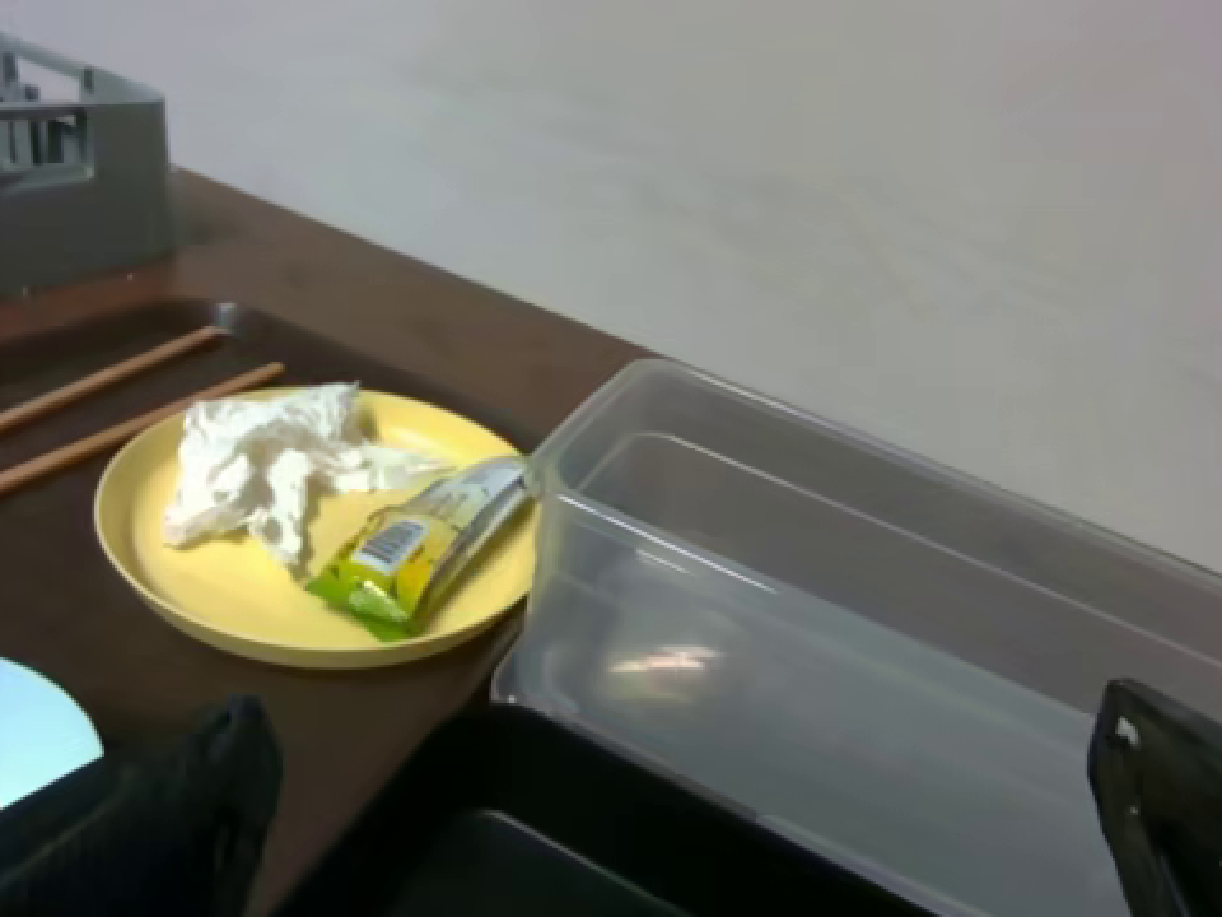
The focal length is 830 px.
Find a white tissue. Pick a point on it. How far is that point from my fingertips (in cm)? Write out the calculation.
Where the fingertips would meet: at (665, 758), depth ~ 9.5 cm
White tissue: at (276, 447), depth ~ 36.2 cm
Forward = object depth - fingertip depth = 36.2 - 9.5 = 26.7 cm
Right of the fingertips ~ -17.2 cm
Down from the fingertips ~ -3.8 cm
Distance = sqrt(forward**2 + right**2 + down**2) = sqrt(26.7**2 + (-17.2)**2 + (-3.8)**2) = 32.0 cm
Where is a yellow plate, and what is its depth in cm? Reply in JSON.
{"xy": [220, 587], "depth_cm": 31.6}
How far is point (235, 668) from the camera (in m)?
0.289
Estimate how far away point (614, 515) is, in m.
0.254
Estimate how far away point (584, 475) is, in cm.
29.4
